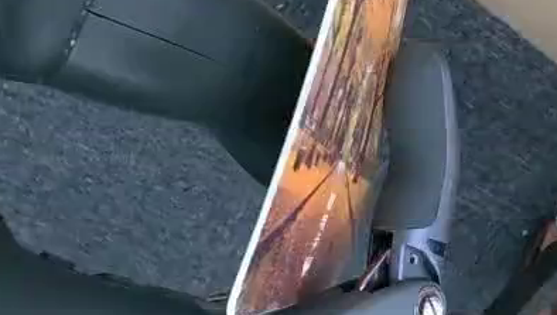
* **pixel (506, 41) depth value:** 32 in
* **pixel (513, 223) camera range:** 37 in
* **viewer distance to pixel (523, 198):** 36 in
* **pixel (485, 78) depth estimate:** 33 in
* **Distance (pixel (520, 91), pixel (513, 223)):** 9 in
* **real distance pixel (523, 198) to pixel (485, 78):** 9 in
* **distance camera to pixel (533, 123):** 34 in
